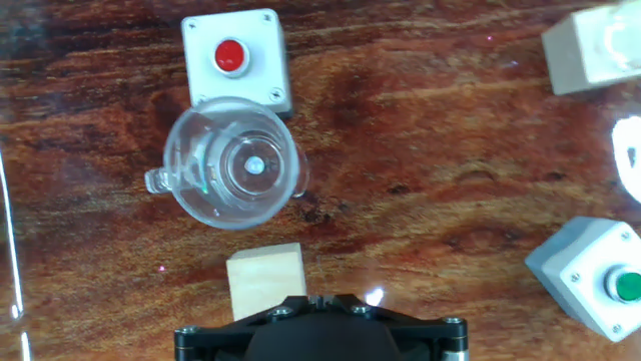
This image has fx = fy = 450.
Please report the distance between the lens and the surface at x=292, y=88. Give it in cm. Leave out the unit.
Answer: 44.1
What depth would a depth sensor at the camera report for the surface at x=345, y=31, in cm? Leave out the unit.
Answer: 43.9
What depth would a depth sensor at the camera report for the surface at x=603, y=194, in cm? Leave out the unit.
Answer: 44.1
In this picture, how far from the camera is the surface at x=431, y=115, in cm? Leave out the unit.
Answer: 44.1
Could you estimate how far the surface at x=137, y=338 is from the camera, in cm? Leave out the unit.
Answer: 44.9
